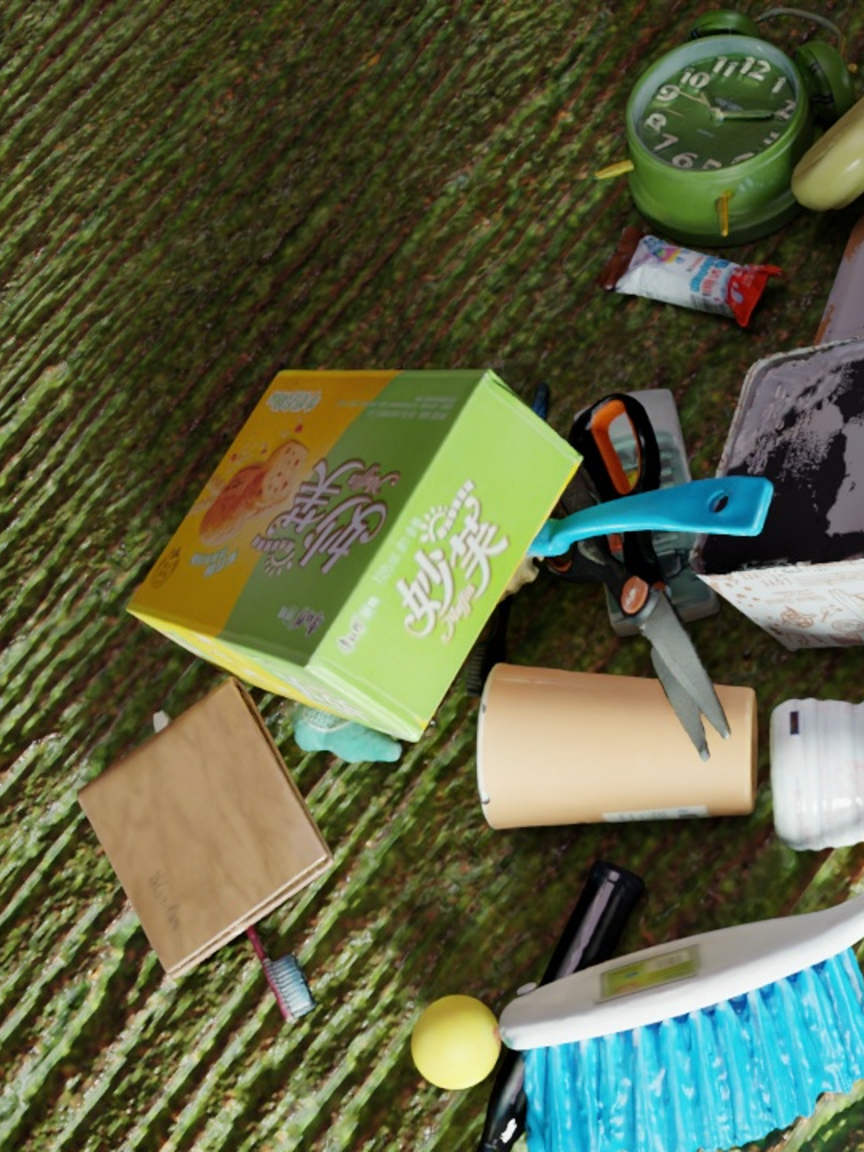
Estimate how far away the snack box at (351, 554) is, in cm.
71.6
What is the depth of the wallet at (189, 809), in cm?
72.6
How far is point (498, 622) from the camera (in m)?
0.78
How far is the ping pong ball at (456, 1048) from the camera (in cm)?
65.9
